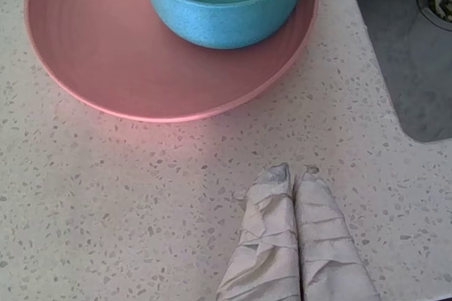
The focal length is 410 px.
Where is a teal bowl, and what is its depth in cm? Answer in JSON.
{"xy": [224, 7], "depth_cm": 25.0}
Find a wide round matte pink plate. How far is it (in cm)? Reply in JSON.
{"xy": [143, 75], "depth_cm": 28.7}
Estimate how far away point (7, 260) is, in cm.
25.9
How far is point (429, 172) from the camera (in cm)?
28.1
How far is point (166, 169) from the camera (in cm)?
27.8
